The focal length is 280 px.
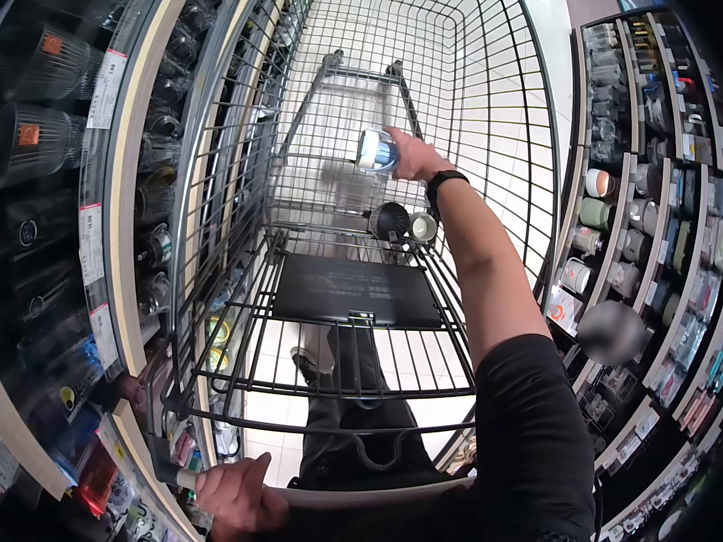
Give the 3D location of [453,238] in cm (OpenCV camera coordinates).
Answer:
(12.2, -4.3, 35.3)

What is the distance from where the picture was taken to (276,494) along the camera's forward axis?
22.1 centimetres

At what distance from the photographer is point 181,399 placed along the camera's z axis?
0.757 feet

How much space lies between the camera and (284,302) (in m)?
0.398

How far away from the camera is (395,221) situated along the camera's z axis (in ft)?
2.105

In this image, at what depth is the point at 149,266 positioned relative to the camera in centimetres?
42.0

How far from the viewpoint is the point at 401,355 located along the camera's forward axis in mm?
1546

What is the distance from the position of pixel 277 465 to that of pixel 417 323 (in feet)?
7.150

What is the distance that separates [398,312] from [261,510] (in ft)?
1.103

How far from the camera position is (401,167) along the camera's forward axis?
49.3 centimetres

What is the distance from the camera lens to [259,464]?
23.5cm

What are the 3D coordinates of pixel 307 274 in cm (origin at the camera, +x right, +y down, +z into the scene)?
(-9.0, 0.6, 46.4)

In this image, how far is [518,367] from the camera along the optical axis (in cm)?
20.9

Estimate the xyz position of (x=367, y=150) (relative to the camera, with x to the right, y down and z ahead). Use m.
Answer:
(0.015, -0.235, 0.513)
